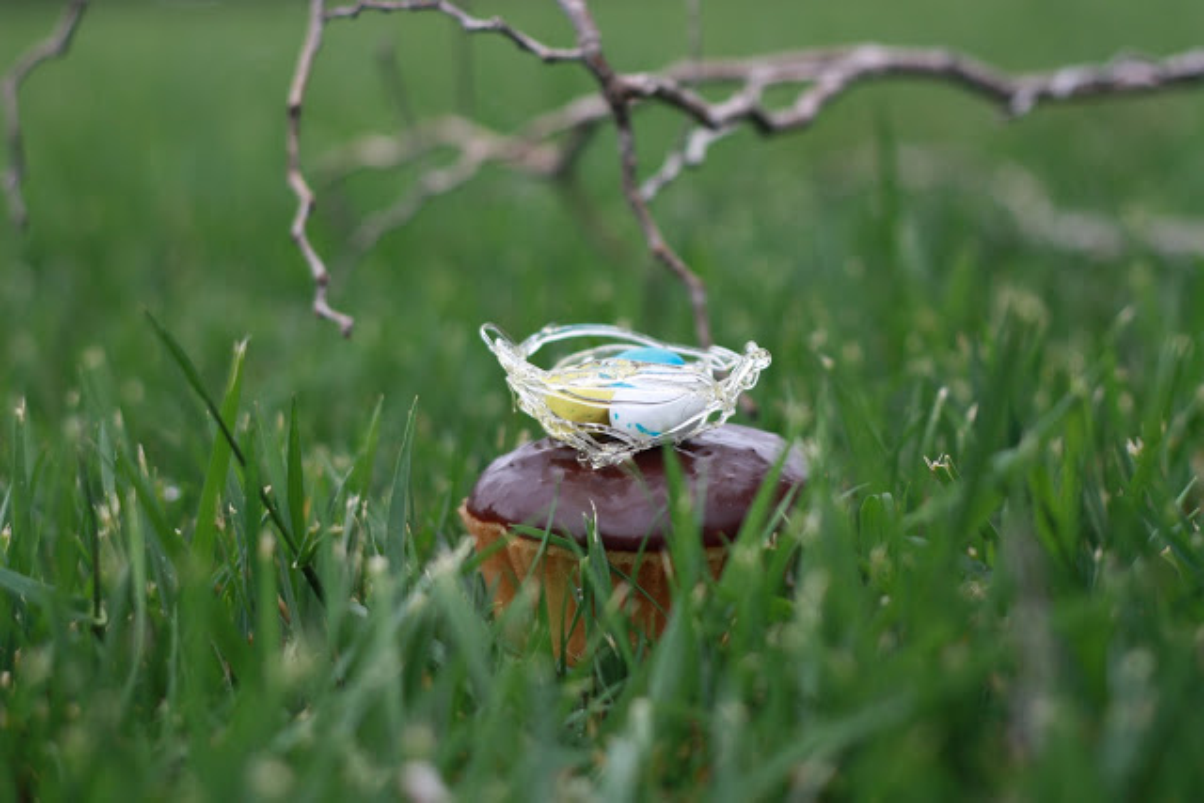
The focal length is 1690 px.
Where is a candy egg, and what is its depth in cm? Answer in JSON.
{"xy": [651, 409], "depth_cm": 34.6}
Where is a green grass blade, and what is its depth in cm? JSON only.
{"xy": [217, 465], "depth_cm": 34.6}
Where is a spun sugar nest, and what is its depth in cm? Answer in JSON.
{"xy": [623, 388], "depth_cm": 35.2}
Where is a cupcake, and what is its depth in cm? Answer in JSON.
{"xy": [614, 516], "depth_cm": 33.8}
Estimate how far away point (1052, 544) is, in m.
0.321
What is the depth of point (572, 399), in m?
0.353
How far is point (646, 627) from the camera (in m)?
0.343
